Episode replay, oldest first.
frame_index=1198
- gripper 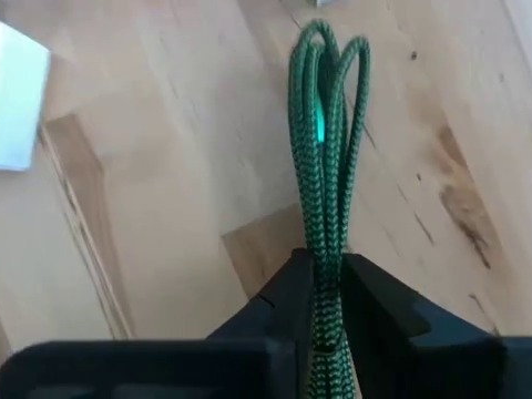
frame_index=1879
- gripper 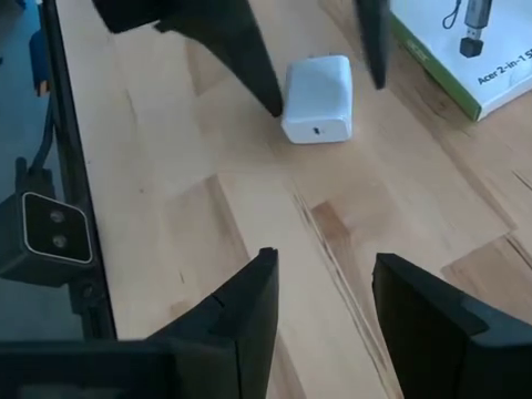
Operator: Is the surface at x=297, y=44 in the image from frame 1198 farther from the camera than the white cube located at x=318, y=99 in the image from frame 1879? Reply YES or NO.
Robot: NO
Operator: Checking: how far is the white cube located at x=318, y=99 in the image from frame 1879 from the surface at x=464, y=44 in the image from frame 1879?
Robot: 9.0 centimetres
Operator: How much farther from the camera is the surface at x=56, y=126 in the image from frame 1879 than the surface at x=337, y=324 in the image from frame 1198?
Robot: 20.8 centimetres
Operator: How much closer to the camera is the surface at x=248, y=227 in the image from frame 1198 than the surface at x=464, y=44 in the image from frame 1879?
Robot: 7.1 centimetres
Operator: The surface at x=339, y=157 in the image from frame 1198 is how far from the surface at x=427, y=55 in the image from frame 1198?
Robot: 4.8 centimetres
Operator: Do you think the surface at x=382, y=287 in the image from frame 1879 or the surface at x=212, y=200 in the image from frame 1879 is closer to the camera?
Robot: The surface at x=382, y=287 in the image from frame 1879
